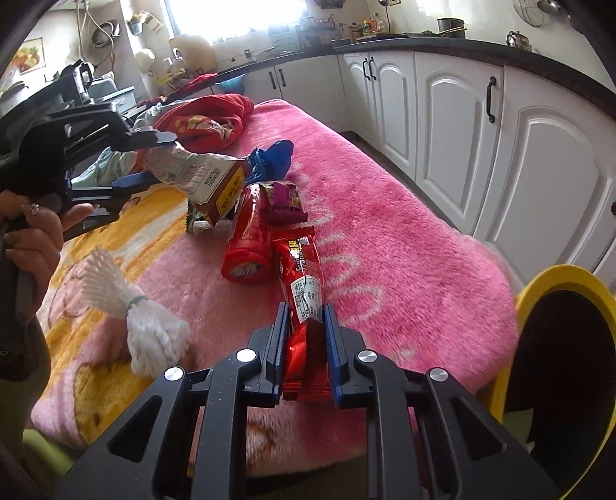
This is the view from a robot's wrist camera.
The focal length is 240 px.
> how far past the red wrapper at (302, 269) is the spot at (357, 110), depth-wise
(a) 61 cm
(b) 32 cm
(c) 116 cm
(c) 116 cm
> Give me the range from the camera to the spot at (308, 105).
(a) 138 cm
(b) 279 cm
(a) 138 cm
> distance from camera to the spot at (400, 320)?
(a) 12 cm
(b) 20 cm
(a) 12 cm
> Which is at a greater distance from the camera, the spot at (151, 78) or the spot at (257, 385)?
(a) the spot at (257, 385)
(b) the spot at (151, 78)
(b) the spot at (151, 78)
> Let me know the depth of the spot at (453, 153).
(a) 29 cm
(b) 63 cm
(b) 63 cm
